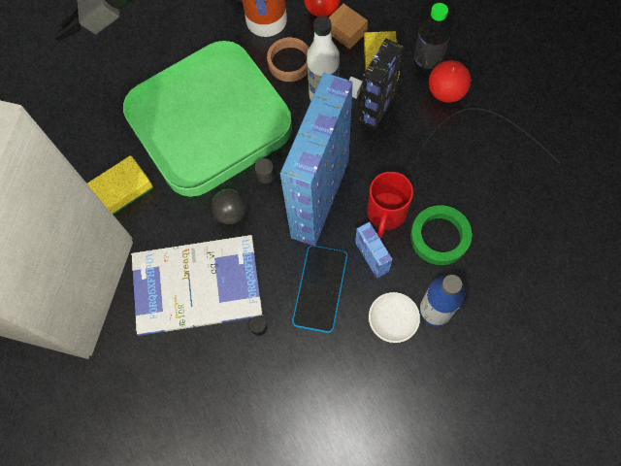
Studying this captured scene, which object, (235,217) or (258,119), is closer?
(235,217)

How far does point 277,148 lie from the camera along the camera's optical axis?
1.337m

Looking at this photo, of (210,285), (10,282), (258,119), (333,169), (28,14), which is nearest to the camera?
(10,282)

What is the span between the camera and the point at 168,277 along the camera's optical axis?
124.5 centimetres

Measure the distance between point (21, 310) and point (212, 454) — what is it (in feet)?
1.368

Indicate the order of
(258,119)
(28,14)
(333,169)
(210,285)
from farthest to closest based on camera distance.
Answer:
(28,14), (258,119), (210,285), (333,169)

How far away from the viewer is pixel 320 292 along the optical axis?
4.034 feet

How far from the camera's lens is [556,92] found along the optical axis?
53.73 inches

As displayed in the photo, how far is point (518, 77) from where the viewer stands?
1.380m

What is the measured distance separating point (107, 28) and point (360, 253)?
73.9cm

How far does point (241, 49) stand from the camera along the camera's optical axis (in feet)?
4.563

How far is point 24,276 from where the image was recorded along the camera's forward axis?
91.8 cm

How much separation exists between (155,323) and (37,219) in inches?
14.26

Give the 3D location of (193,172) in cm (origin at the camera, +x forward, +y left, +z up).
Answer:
(132.5, 23.0, 11.9)

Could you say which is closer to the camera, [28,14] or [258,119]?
[258,119]

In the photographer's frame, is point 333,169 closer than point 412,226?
Yes

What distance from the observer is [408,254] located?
4.126 ft

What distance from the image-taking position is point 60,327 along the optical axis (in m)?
1.061

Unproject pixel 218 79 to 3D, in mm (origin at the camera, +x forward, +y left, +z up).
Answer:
(1395, 190, 318)

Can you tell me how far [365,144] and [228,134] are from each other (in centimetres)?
27.4

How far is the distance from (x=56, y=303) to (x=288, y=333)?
40.1cm

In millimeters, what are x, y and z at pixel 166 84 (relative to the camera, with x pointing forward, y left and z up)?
(1394, 298, 306)

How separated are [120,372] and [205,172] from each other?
0.409 m
